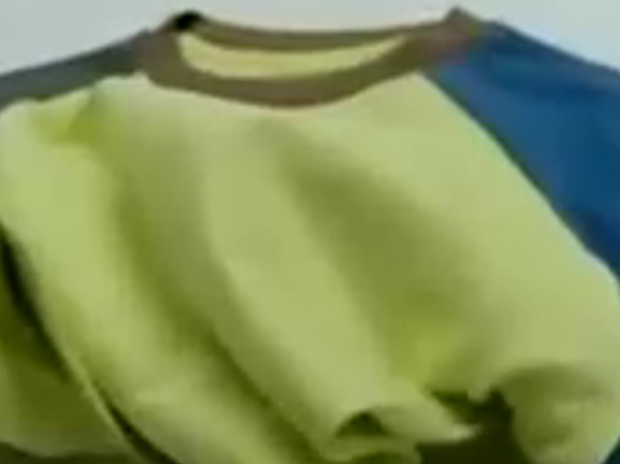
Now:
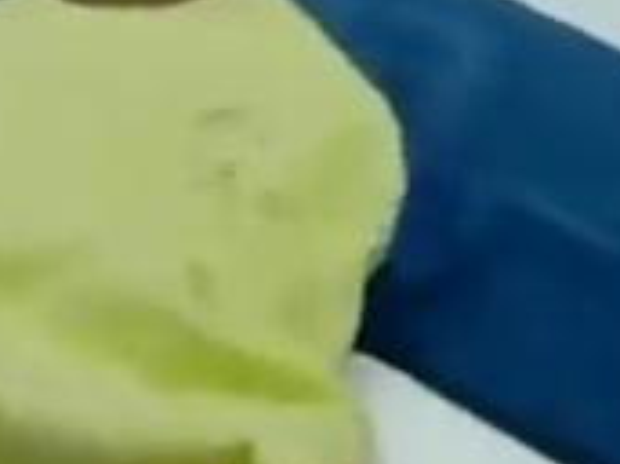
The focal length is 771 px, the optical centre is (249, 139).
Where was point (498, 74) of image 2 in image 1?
out of view
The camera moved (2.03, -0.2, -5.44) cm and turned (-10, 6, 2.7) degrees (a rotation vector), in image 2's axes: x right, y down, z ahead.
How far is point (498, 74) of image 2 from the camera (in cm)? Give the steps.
Match in image 1: out of view, so can't triangulate
Estimated depth: about 24.6 cm
